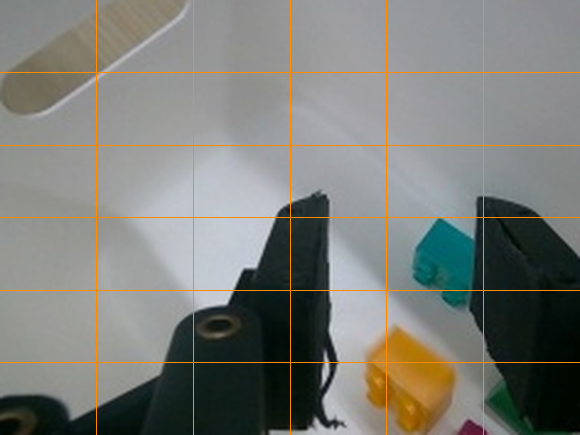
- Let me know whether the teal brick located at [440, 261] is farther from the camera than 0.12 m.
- Yes
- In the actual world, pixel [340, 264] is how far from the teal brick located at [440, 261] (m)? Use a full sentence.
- The distance separating pixel [340, 264] and the teal brick located at [440, 261] is roughly 0.057 m.
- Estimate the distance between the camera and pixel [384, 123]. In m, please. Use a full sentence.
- Pixel [384, 123] has a depth from the camera of 0.267 m.
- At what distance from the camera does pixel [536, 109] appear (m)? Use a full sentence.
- Pixel [536, 109] has a depth from the camera of 0.177 m.
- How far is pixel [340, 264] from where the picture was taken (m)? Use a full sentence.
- Looking through the camera, pixel [340, 264] is about 0.264 m away.
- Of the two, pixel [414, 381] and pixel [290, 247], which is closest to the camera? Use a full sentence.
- Looking at pixel [414, 381] and pixel [290, 247], the camera sits closer to pixel [290, 247].
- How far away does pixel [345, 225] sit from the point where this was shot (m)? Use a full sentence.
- The distance from the camera to pixel [345, 225] comes out to 0.271 m.
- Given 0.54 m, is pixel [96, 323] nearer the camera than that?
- Yes
